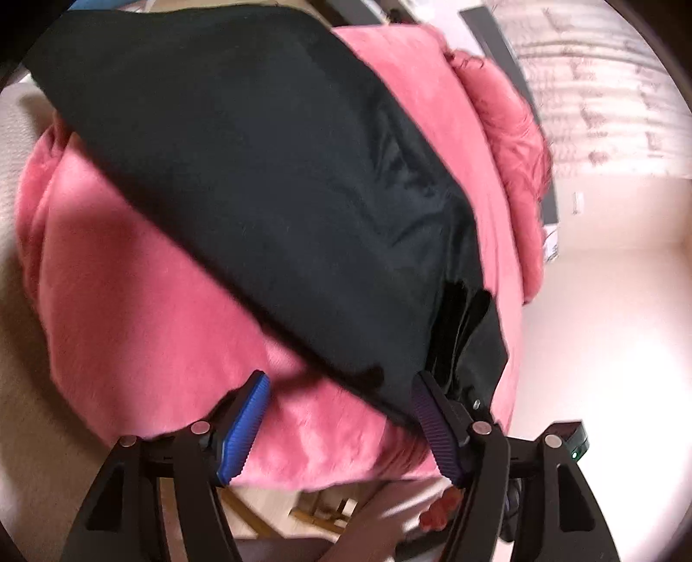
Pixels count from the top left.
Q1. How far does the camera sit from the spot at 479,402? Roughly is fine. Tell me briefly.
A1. Around 21 centimetres.

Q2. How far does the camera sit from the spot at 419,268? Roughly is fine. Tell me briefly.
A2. Around 22 centimetres.

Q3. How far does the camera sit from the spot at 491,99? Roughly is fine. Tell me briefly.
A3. Around 73 centimetres.

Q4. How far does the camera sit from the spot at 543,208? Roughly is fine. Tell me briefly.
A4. Around 168 centimetres.

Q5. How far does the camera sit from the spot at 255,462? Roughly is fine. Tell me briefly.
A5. Around 11 centimetres.

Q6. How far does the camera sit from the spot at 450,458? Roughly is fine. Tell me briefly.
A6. Around 7 centimetres.

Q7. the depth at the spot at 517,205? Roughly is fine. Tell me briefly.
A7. Somewhere near 108 centimetres.

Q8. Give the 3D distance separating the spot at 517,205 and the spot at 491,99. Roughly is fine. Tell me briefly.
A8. Approximately 57 centimetres.

